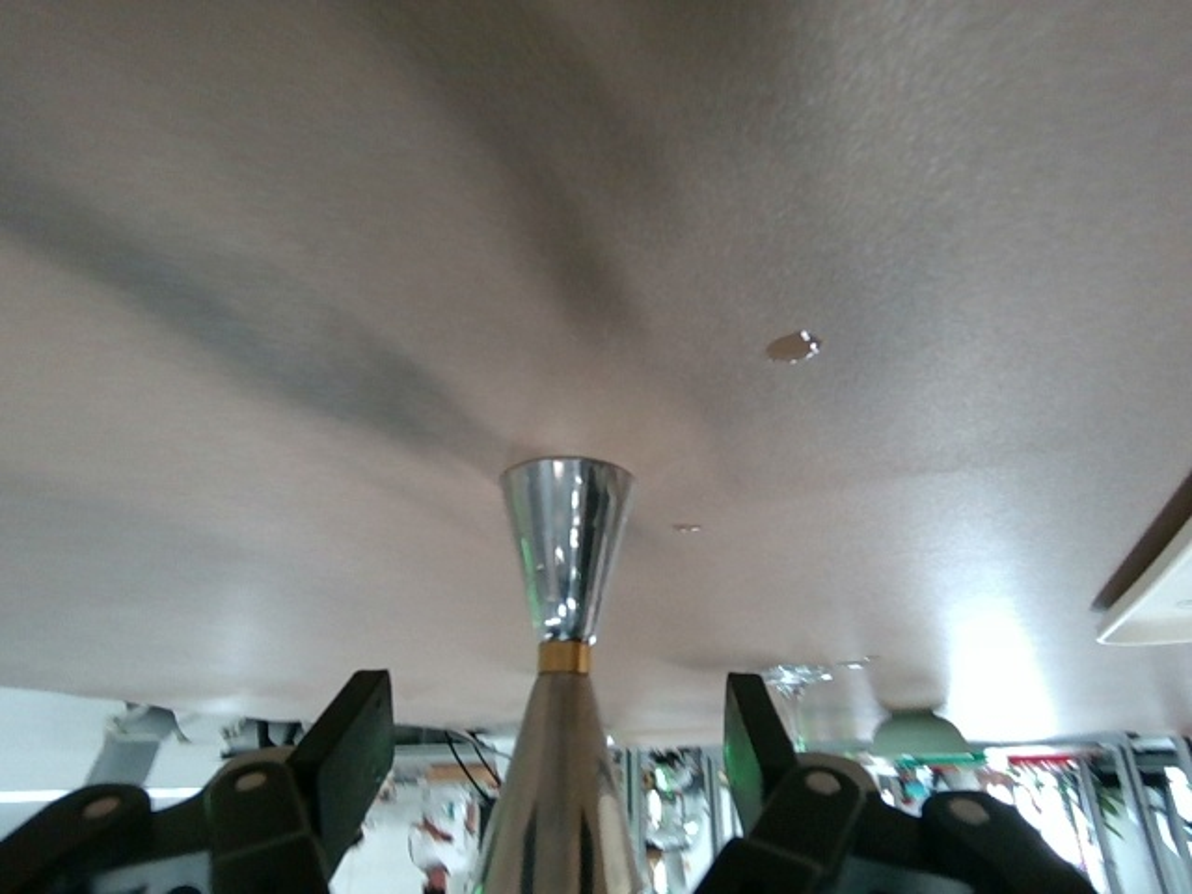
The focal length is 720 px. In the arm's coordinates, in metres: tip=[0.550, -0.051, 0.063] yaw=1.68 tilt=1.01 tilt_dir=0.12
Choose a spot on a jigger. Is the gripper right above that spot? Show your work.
Jigger: at (567, 559)
Where the gripper would land: (556, 448)
Gap right in the image ≈ 0.002 m
Gap up in the image ≈ -0.022 m
Image right, in the arm's axes = (cos(yaw), sin(yaw)) = (cos(1.68), sin(1.68)) = (-0.109, 0.994)
Image up, in the arm's axes = (-sin(yaw), cos(yaw)) = (-0.994, -0.109)
Move = gap right * image right + gap up * image up = 0.002 * (-0.109, 0.994) + (-0.022) * (-0.994, -0.109) = (0.022, 0.004) m
New position = tip + move = (0.550, -0.051) + (0.022, 0.004) = (0.572, -0.047) m
Length of the move = sqrt(0.022^2 + 0.004^2) = 0.022 m
Lined up (within 0.02 m)? 0.022 >= 0.02, so no
